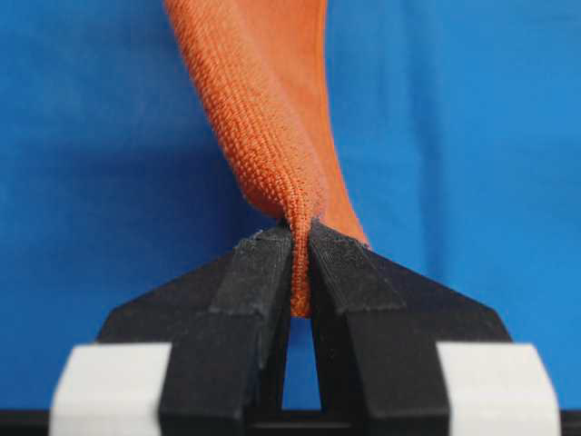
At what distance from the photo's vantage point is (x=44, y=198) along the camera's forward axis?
12.52 inches

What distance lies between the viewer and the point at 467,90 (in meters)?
0.347

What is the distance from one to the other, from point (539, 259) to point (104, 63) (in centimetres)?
27.6

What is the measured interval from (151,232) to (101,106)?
3.33 inches

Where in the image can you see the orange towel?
[263,118]

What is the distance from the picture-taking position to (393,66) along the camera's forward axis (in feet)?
1.135

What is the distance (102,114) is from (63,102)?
25mm

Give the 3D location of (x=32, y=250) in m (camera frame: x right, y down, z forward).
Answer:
(-0.133, 0.019, 0.308)

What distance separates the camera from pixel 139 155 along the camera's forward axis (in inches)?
12.84

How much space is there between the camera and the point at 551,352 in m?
0.302

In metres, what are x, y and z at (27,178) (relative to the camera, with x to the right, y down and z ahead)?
(-0.141, -0.020, 0.322)

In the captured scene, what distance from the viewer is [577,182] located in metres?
0.333

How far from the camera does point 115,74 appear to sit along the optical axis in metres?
0.344

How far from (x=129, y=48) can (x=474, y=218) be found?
8.91 inches

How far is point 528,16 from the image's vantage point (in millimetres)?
363
